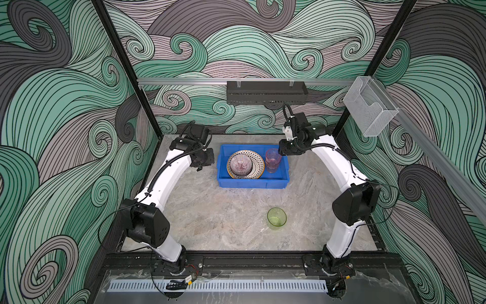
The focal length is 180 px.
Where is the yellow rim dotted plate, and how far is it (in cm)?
(258, 162), 103.7 cm
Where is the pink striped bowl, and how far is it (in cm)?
(241, 164), 98.7 cm
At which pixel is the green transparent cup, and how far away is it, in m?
(277, 217), 0.871 m
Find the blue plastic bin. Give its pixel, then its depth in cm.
(225, 178), 100.5 cm
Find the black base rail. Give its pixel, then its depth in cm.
(115, 264), 76.3 cm
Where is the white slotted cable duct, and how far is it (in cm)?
(113, 285), 71.0 cm
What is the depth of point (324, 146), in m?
0.560
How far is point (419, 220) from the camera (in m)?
0.695
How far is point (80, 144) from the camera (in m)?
0.653
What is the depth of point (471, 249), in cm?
53.9
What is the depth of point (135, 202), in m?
0.434
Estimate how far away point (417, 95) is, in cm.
69.8
